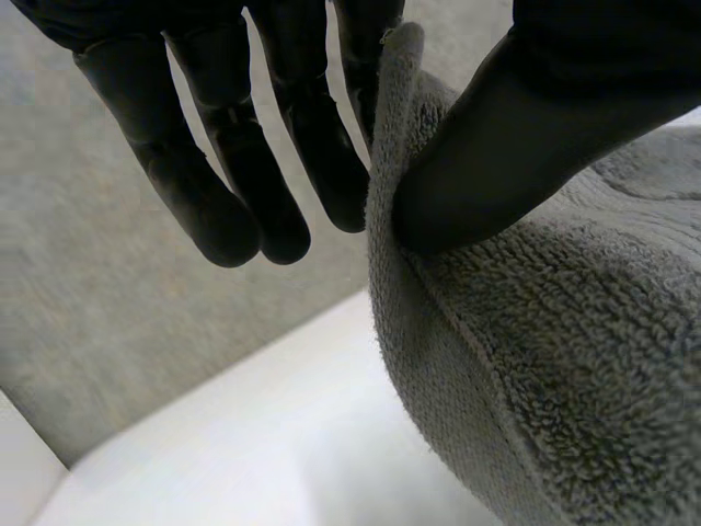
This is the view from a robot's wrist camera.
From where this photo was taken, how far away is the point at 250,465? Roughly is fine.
Maybe 0.37 metres.
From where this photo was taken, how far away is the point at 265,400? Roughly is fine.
Maybe 0.47 metres.
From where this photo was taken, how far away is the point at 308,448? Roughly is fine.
Maybe 0.35 metres.
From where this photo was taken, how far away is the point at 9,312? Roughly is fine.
Maybe 0.57 metres.
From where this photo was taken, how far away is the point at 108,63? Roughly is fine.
Maybe 0.10 metres.
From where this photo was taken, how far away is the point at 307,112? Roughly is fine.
Maybe 0.15 metres.
